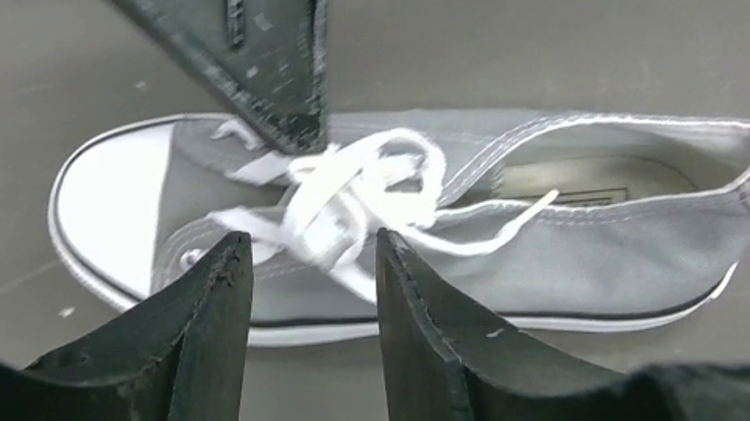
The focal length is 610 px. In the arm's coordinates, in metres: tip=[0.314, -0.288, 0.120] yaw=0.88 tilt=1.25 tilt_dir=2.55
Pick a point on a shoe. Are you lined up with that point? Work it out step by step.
Shoe: pixel (577, 222)
Where the gripper would land if lowered vertically: (326, 259)
Offset right in the image ~ 0.068 m
Offset up in the image ~ 0.018 m
Image right, in the arm's axes = (cos(yaw), sin(yaw)) = (cos(0.88), sin(0.88)) = (0.637, 0.771)
Image up, in the arm's axes = (-sin(yaw), cos(yaw)) = (-0.771, 0.637)
Move = offset right * image right + offset up * image up = 0.068 * (0.637, 0.771) + 0.018 * (-0.771, 0.637) = (0.029, 0.064) m
Target = tip + move = (0.314, -0.288) + (0.029, 0.064) = (0.343, -0.224) m
Length of the move = sqrt(0.029**2 + 0.064**2) = 0.070 m
Lined up (within 0.02 m)? 0.070 >= 0.02, so no
